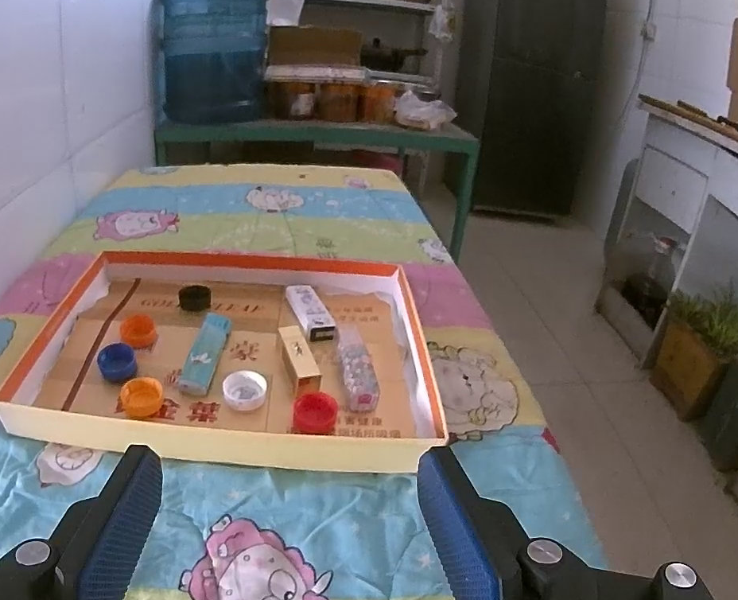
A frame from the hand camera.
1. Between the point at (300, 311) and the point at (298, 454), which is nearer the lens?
The point at (298, 454) is closer.
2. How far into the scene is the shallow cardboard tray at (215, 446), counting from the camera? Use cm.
About 27.3 cm from the camera.
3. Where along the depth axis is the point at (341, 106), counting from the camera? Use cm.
Estimated at 118.9 cm.
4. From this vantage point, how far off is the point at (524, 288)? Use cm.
Approximately 171.8 cm.
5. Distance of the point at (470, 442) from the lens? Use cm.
It's about 33.3 cm away.
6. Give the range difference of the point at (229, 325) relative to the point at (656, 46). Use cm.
Something like -133.5 cm.
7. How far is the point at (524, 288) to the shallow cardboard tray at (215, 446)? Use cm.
About 159.1 cm.
